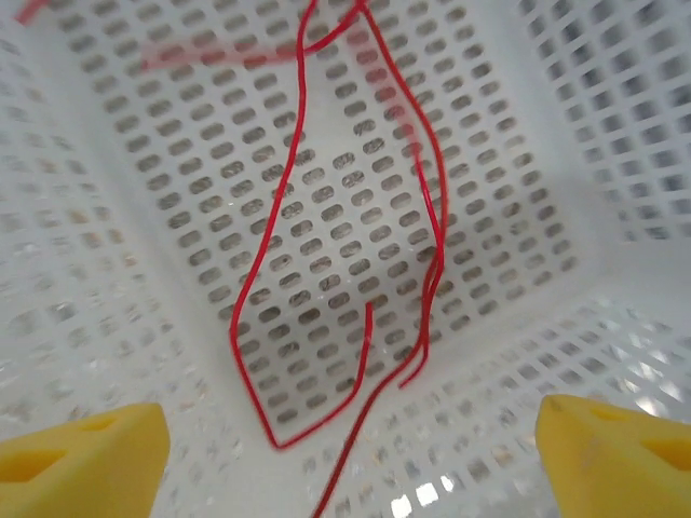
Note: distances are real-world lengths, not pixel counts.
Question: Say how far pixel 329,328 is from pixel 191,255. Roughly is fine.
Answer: I'd say 72 mm.

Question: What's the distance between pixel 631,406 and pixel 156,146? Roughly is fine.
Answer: Best guess: 213 mm.

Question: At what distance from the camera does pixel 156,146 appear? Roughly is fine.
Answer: That's 186 mm.

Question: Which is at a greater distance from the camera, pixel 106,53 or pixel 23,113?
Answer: I'd go with pixel 106,53.

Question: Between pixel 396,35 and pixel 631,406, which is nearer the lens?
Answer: Pretty sure it's pixel 631,406.

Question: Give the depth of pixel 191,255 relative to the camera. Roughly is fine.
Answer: Somewhere near 190 mm.

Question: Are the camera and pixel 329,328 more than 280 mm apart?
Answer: no

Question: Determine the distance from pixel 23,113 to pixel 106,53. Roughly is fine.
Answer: About 49 mm.

